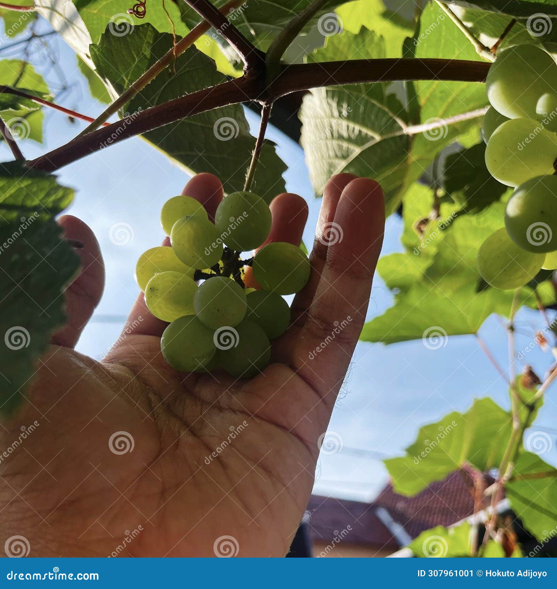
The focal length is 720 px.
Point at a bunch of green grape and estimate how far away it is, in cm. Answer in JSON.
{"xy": [220, 285], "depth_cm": 25.0}
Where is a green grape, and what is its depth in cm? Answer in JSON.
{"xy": [506, 262], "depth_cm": 23.8}
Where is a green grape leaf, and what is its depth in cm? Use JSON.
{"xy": [197, 129], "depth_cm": 30.6}
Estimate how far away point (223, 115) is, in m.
0.304
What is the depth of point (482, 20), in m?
0.252
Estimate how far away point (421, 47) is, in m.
0.296
